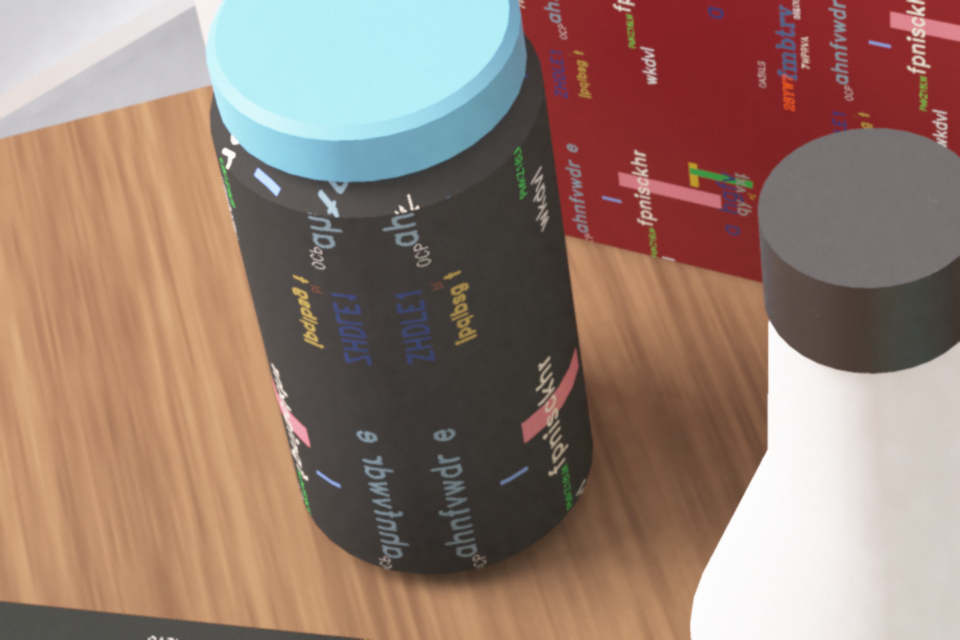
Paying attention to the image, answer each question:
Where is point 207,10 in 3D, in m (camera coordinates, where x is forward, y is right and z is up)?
(1.483, -0.133, 0.151)

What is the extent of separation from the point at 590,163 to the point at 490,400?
103mm

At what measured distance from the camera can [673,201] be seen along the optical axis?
0.706m

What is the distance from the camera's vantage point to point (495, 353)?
2.017 feet

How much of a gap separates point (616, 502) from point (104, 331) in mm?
137

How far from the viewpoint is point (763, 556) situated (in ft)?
1.473

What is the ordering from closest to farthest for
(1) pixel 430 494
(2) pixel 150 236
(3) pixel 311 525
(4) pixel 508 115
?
(4) pixel 508 115
(1) pixel 430 494
(3) pixel 311 525
(2) pixel 150 236

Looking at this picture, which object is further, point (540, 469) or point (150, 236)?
point (150, 236)

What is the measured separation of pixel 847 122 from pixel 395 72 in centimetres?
13.0

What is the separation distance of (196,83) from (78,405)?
4.380 ft

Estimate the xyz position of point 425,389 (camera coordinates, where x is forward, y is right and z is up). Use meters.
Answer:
(0.615, -0.011, -0.014)

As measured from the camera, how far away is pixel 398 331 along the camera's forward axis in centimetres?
60.1

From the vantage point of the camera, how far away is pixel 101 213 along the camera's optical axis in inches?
29.77

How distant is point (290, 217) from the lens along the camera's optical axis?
58.4 centimetres

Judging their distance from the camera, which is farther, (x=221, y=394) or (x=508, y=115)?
(x=221, y=394)

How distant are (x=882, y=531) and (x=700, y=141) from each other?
264mm

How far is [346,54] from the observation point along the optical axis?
22.83 inches

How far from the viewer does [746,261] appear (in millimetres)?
710

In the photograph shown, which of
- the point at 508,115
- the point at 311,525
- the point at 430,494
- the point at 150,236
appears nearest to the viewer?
the point at 508,115

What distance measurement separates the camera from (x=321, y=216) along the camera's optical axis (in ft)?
1.902

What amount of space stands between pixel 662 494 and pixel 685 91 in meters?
0.090

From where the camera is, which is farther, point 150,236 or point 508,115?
point 150,236

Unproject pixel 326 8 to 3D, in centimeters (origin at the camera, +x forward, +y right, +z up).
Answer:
(59.0, -3.0, 6.1)
